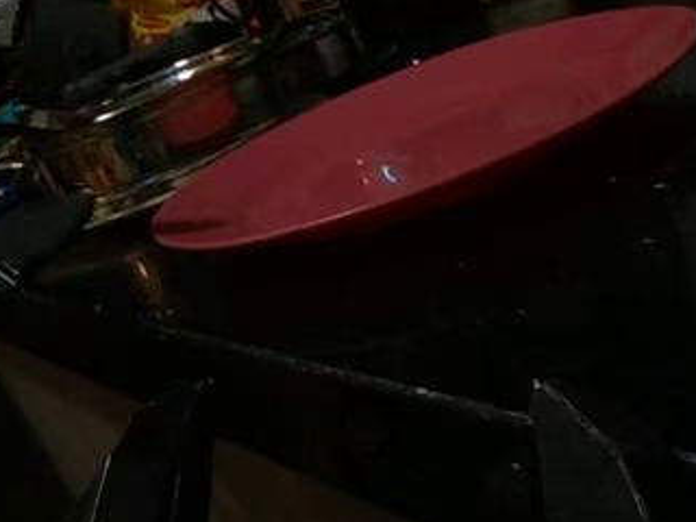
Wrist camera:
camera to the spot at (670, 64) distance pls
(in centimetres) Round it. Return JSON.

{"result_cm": 27}

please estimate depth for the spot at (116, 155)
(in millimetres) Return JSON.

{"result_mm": 446}

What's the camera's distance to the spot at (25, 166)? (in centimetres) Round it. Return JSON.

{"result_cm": 46}

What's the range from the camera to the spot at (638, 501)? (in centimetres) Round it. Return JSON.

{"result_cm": 8}

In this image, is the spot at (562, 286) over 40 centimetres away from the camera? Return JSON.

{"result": false}

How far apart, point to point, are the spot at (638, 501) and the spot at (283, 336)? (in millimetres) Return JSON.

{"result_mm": 157}

